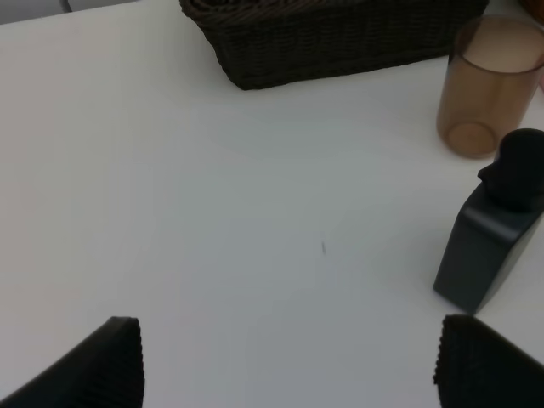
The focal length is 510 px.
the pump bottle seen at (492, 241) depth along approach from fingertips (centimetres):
15.0
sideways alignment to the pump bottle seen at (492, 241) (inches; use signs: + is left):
-4.5
